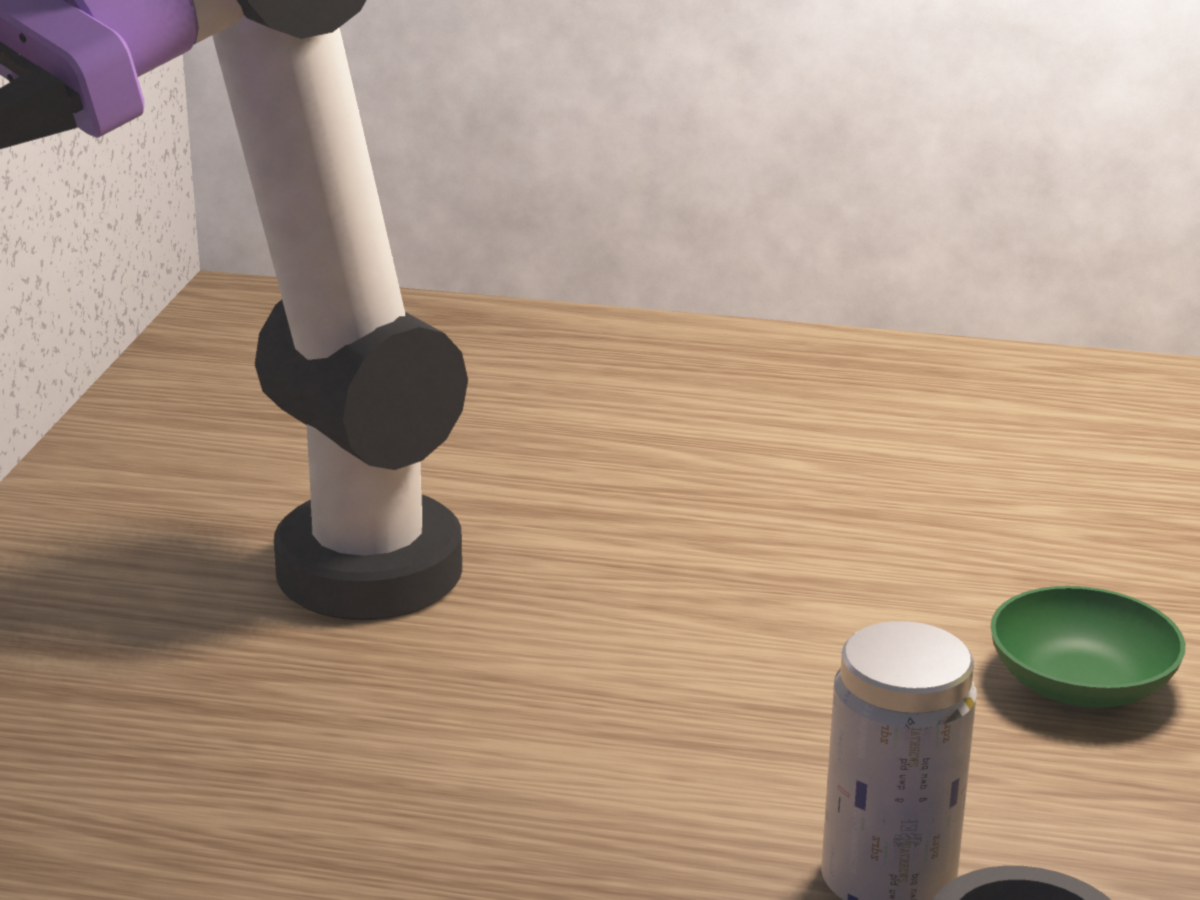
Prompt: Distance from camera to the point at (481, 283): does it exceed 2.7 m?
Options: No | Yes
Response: No

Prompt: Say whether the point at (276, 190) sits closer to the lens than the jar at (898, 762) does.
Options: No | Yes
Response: No

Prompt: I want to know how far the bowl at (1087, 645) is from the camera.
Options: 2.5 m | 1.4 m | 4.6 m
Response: 1.4 m

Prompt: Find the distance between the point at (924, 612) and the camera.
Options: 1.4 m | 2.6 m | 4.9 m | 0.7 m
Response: 1.4 m

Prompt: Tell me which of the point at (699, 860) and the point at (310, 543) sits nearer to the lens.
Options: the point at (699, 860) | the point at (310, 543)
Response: the point at (699, 860)

